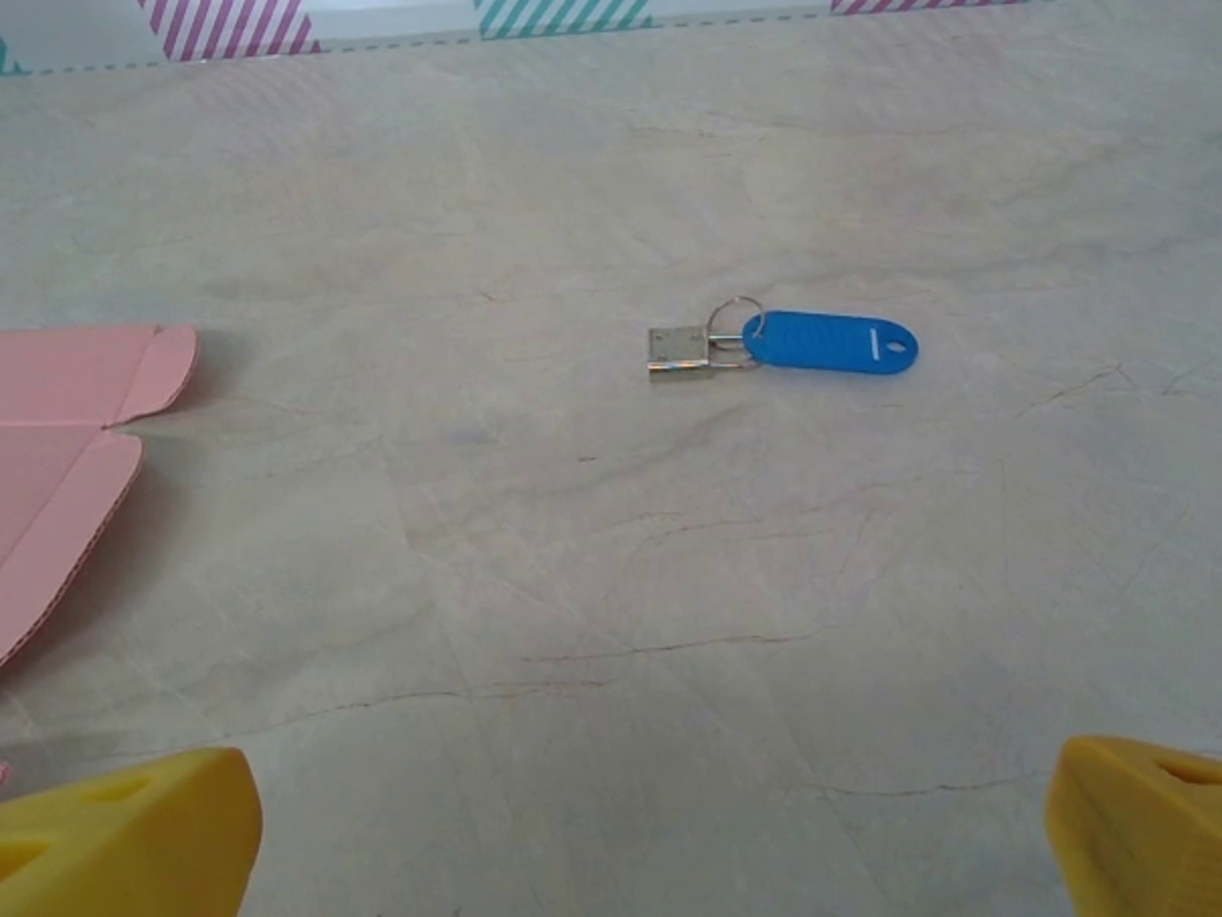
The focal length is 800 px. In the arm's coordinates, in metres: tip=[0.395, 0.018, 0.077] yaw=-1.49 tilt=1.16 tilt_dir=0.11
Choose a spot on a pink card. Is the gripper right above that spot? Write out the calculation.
Pink card: at (77, 383)
Spot straight below the gripper: (677, 914)
Offset right in the picture: about -0.185 m
Offset up in the picture: about 0.153 m
Picture right, in the arm's axes = (cos(yaw), sin(yaw)) = (cos(-1.49), sin(-1.49)) = (0.081, -0.997)
Picture up, in the arm's axes = (-sin(yaw), cos(yaw)) = (0.997, 0.081)
Move = offset right * picture right + offset up * picture up = -0.185 * (0.081, -0.997) + 0.153 * (0.997, 0.081) = (0.138, 0.197) m
Goal = tip + move = (0.395, 0.018) + (0.138, 0.197) = (0.533, 0.215) m
Length of the move = sqrt(0.138^2 + 0.197^2) = 0.241 m
Lined up (within 0.02 m)? 0.241 >= 0.02, so no
